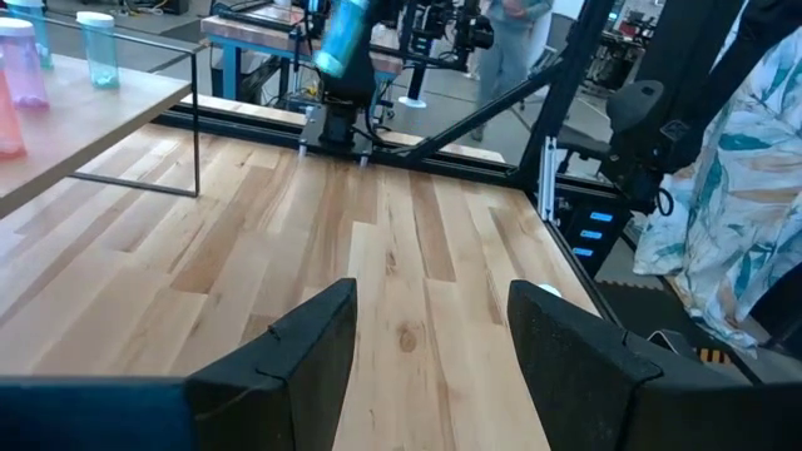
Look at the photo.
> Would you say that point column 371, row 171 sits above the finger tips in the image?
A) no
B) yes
B
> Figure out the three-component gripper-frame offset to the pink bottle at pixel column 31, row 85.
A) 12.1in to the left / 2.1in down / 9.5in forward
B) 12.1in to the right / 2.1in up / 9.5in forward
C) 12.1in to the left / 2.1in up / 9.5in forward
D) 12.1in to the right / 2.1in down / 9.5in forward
C
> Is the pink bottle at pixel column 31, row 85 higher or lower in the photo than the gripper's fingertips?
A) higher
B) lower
A
